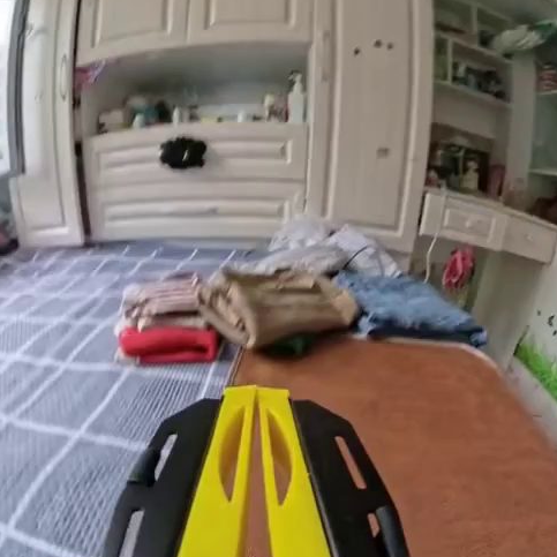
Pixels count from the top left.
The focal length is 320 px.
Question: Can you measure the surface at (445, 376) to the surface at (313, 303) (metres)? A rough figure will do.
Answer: 0.52 m.

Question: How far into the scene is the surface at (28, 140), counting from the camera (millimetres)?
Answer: 1917 mm.

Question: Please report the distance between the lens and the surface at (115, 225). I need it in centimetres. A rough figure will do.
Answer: 220 cm.

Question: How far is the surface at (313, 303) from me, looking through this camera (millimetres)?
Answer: 1166 mm.

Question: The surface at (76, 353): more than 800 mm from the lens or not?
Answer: Yes.

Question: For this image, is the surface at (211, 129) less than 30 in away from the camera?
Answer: No.

